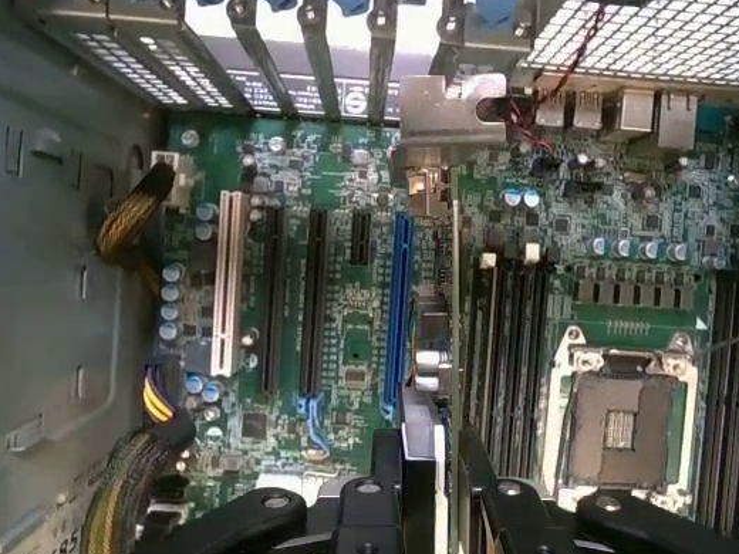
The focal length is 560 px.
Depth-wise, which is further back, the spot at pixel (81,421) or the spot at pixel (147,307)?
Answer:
The spot at pixel (147,307).
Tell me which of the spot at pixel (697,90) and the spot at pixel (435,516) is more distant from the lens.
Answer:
The spot at pixel (697,90).
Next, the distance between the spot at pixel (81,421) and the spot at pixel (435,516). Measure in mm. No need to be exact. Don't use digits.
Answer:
One hundred fifty-seven millimetres.
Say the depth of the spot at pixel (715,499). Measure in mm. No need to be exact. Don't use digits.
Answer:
Two hundred seventy-eight millimetres.
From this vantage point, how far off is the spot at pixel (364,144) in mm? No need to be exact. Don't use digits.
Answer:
Two hundred seventy-one millimetres.
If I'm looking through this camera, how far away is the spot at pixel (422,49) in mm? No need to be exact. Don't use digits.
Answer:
One hundred seventy-one millimetres.
